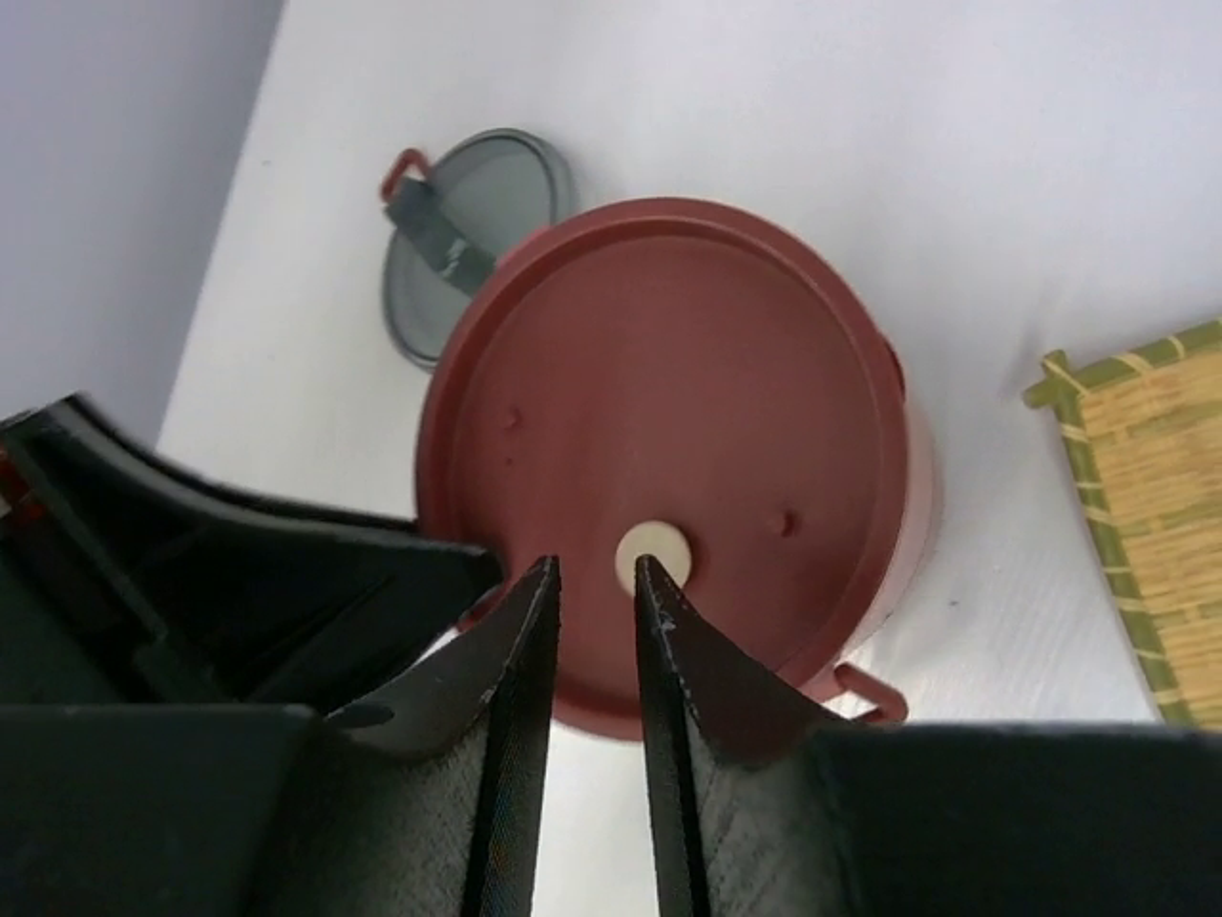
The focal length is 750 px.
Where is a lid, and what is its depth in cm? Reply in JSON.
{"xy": [669, 367], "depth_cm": 20.7}
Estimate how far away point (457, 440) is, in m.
0.238
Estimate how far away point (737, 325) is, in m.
0.198
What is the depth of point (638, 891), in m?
0.365
